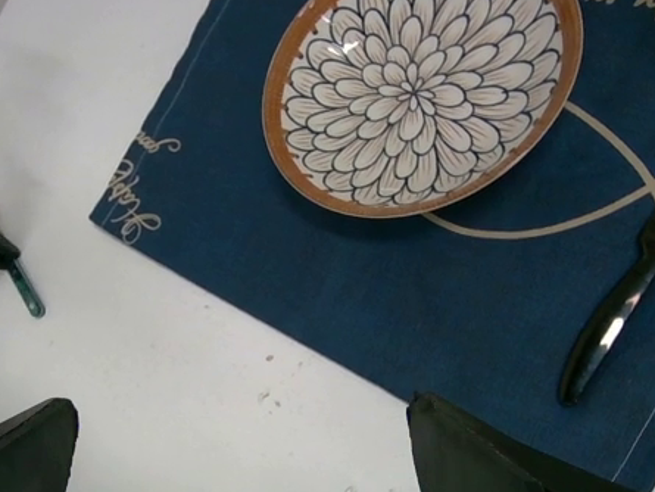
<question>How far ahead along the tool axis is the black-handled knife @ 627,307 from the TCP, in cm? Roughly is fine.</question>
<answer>Looks like 13 centimetres.</answer>
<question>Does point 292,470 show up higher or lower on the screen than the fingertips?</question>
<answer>In the photo, point 292,470 appears lower than the fingertips.</answer>
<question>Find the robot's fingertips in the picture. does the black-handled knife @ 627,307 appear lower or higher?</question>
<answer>The black-handled knife @ 627,307 is higher in the picture.</answer>
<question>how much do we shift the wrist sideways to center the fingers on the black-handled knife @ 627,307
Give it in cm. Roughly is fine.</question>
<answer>Best guess: 21 centimetres right.</answer>
